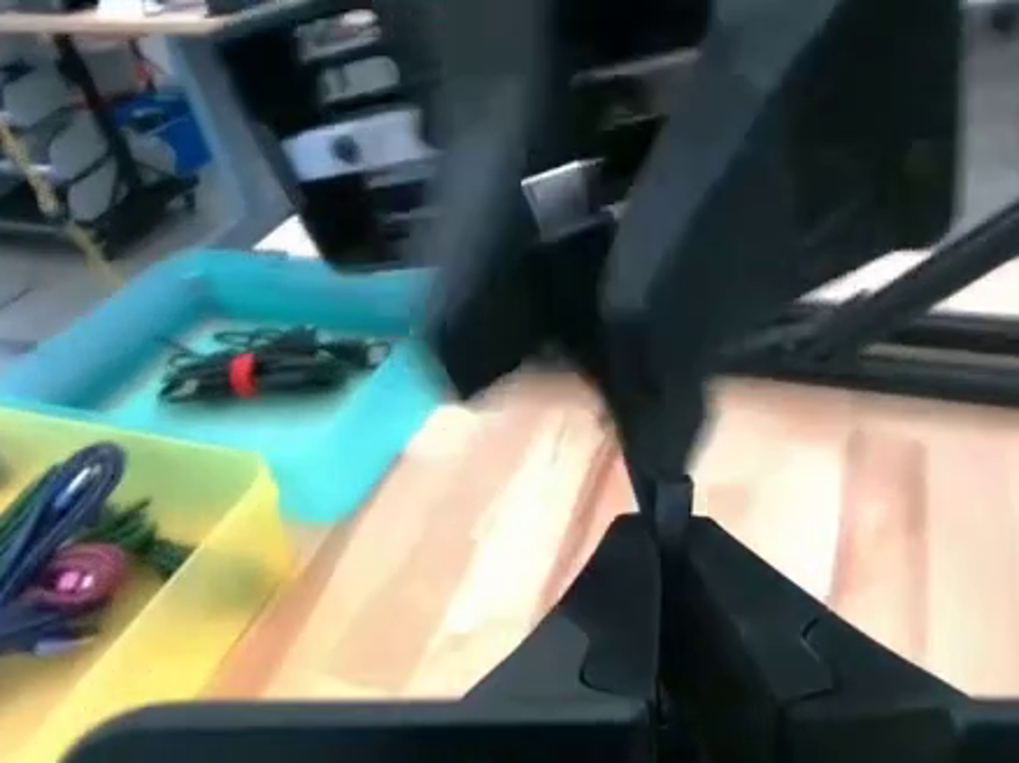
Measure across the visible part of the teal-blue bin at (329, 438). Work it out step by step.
Physical span ≈ 27.3 cm
Opposite edges: (20, 360), (437, 403)
Span in the image = √((437 − 20)² + (403 − 360)²) = 419 px
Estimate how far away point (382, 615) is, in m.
0.388
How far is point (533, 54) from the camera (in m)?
0.108
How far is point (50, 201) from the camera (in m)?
2.508
